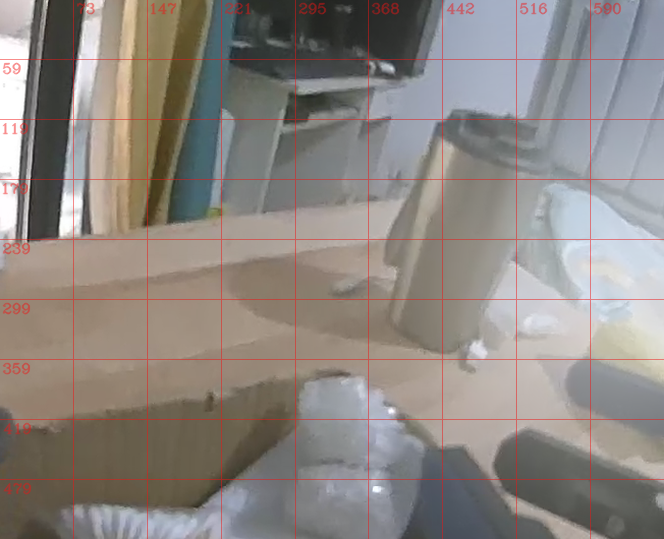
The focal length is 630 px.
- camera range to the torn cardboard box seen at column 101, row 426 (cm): 22.1
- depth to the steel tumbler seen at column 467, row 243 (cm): 42.3
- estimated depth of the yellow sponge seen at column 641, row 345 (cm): 45.2
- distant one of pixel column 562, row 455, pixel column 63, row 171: pixel column 63, row 171
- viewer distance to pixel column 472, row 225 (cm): 41.7
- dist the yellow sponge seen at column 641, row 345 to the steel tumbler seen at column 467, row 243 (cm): 17.5
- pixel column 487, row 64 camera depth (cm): 205.9
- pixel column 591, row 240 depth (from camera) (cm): 155.9
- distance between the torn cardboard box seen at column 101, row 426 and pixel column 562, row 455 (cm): 16.5
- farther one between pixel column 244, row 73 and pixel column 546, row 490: pixel column 244, row 73
